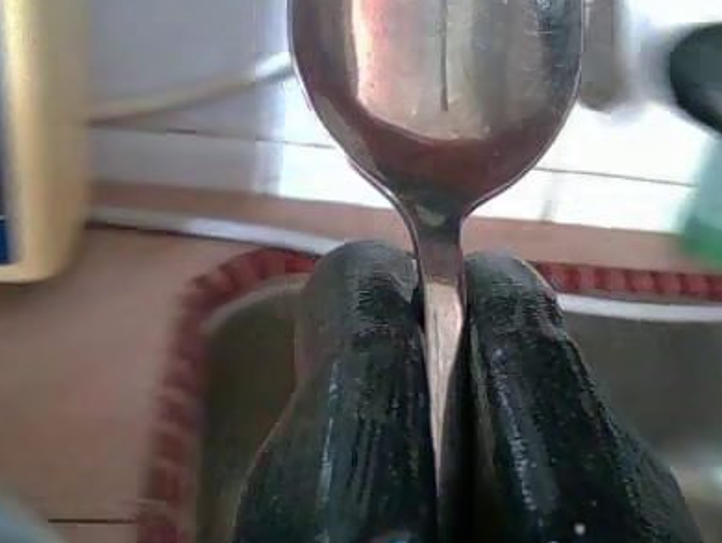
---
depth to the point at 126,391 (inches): 11
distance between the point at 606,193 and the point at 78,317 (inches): 14
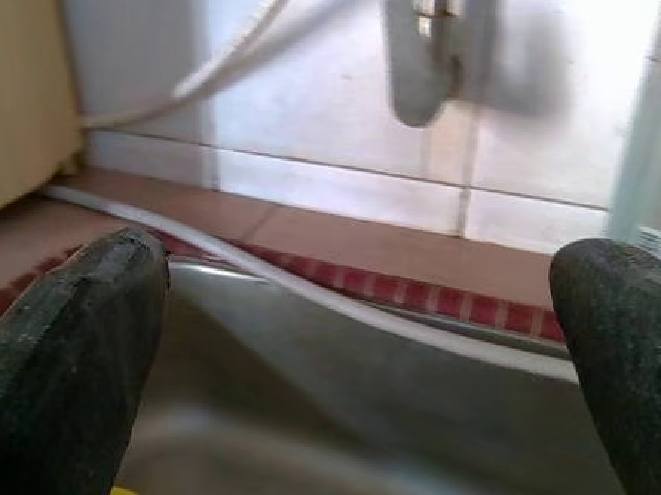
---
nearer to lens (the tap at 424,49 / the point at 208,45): tap at 424,49
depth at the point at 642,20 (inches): 13
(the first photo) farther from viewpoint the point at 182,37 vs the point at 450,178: point at 182,37
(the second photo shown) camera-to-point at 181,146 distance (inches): 18
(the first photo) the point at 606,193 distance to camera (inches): 20
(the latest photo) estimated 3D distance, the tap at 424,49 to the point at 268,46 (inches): 5
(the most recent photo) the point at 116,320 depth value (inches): 3
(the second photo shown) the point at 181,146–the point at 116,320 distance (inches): 16
